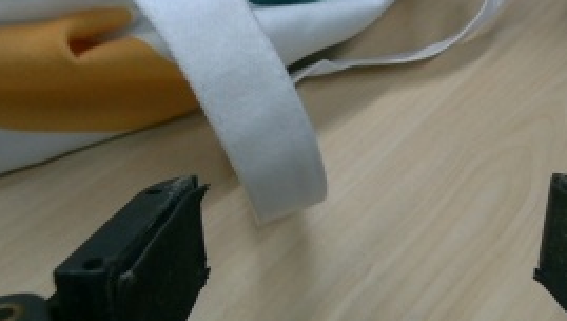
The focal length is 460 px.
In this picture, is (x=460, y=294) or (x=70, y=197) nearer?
(x=460, y=294)

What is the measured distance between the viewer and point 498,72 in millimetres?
252

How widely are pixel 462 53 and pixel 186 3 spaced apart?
7.87 inches

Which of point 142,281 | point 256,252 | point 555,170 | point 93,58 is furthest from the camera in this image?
point 555,170

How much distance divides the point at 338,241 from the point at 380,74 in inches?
4.24

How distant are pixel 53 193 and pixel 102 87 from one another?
0.192 feet

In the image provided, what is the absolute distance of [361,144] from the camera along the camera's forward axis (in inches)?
8.45

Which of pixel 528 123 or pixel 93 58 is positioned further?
pixel 528 123

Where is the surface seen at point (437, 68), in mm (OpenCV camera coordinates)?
(88, -52, 253)

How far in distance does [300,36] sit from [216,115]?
9.1 centimetres

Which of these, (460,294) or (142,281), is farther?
(460,294)

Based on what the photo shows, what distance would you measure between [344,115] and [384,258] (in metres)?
0.08

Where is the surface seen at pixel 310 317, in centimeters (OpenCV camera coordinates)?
(1.0, 5.6, 16.2)

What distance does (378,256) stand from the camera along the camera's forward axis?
0.583ft

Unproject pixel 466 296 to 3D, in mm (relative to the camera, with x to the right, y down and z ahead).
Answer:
(70, 52, 167)

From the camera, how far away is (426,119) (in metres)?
0.23

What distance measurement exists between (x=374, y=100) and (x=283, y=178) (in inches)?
4.87

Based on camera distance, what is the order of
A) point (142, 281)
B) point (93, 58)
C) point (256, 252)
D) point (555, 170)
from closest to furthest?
point (142, 281) < point (93, 58) < point (256, 252) < point (555, 170)

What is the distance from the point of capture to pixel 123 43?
6.06 inches

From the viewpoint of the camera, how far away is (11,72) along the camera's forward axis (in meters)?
0.15

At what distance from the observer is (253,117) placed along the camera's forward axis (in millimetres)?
115

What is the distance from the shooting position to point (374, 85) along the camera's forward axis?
24.2cm

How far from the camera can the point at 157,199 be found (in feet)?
0.29
